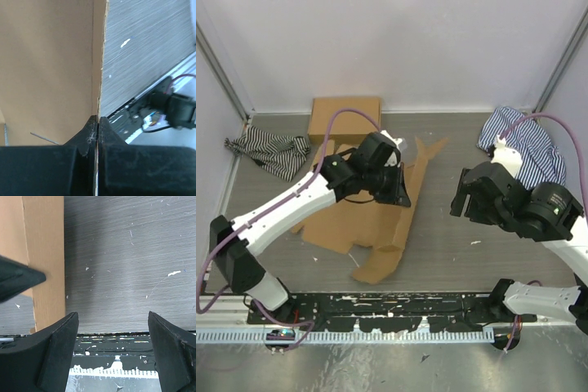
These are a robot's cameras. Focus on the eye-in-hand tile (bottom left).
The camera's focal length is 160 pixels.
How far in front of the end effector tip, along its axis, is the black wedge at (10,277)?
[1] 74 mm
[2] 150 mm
1

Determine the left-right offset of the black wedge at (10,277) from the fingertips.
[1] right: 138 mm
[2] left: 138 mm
2

